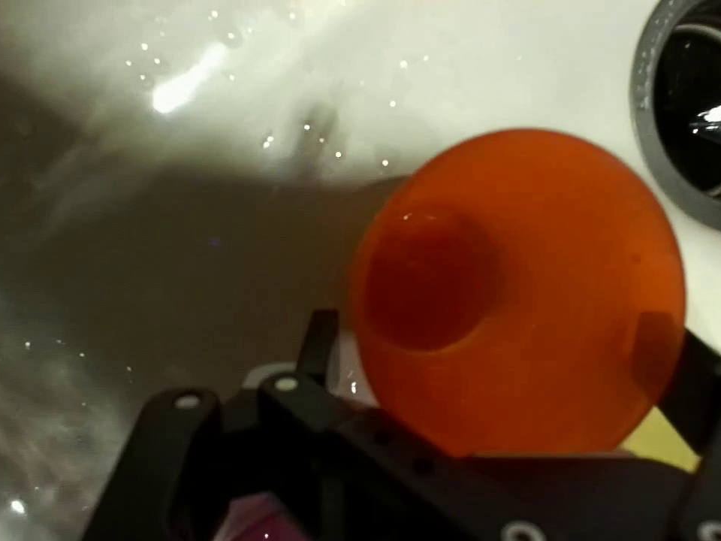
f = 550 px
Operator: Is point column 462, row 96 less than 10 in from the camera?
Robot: yes
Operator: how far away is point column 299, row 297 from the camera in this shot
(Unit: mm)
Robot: ~192 mm
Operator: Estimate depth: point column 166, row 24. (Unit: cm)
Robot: ~17.9 cm
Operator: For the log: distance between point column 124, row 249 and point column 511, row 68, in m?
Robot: ~0.149 m
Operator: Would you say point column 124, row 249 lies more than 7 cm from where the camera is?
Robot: yes
